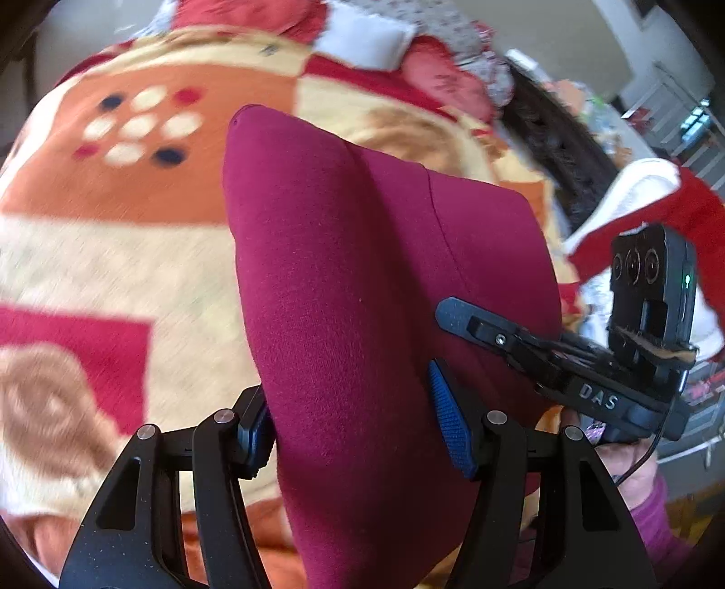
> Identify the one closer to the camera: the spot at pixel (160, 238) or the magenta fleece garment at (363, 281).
Going with the magenta fleece garment at (363, 281).
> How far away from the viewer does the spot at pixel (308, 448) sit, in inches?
Looks like 3.0 in.
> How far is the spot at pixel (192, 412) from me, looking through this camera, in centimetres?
It's 14.3 cm away.
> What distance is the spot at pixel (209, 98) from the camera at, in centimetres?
It's roughly 21.3 cm from the lens.
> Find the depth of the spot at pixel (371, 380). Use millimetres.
Looks like 87 mm.
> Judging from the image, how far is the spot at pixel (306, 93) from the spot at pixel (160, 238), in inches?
Somewhere around 9.4 in.
